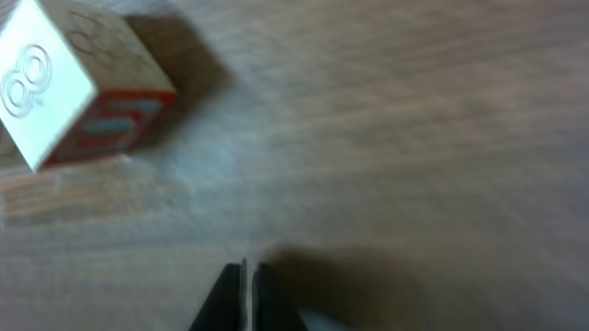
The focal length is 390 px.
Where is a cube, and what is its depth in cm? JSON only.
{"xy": [75, 84], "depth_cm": 8.0}
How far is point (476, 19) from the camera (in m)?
0.076
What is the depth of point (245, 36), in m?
0.097
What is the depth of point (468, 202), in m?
0.079
